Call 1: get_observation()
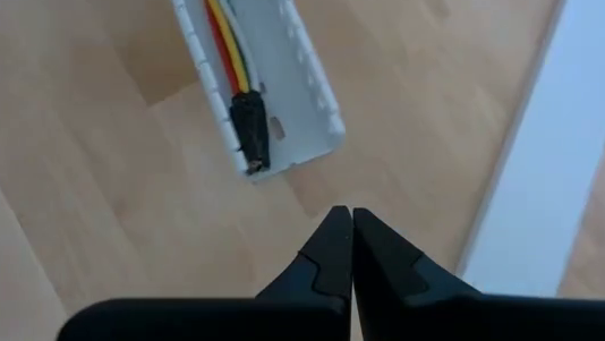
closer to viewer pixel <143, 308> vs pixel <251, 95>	pixel <143, 308>
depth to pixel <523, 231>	19cm
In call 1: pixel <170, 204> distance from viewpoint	20cm
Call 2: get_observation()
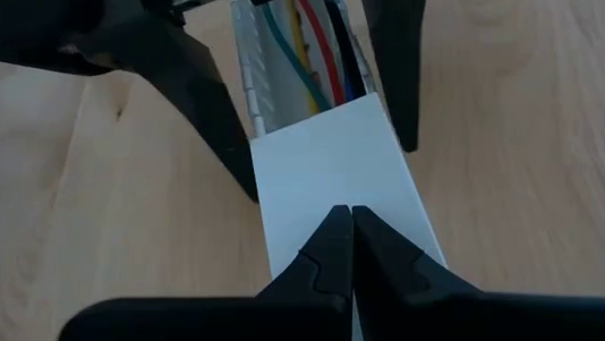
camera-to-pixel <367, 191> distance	11cm
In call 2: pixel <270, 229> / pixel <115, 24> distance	7cm
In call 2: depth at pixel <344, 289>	6cm
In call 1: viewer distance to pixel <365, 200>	20cm
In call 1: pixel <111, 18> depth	22cm
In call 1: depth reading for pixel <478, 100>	21cm
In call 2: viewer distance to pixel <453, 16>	16cm
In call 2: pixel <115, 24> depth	10cm
